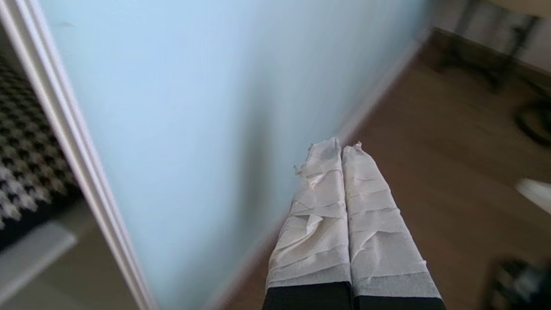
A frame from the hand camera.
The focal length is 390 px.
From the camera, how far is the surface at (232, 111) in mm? 604
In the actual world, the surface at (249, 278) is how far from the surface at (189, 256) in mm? 428
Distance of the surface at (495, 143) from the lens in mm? 1758
